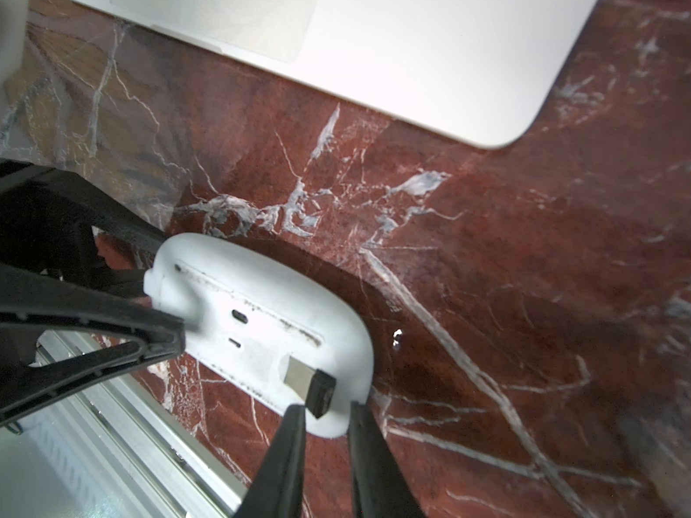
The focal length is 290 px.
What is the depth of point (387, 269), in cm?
11.6
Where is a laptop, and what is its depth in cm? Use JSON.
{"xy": [453, 62], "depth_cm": 9.1}
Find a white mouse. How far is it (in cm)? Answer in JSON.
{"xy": [261, 316], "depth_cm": 11.2}
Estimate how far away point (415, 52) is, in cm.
9.6
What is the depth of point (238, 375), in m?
0.12
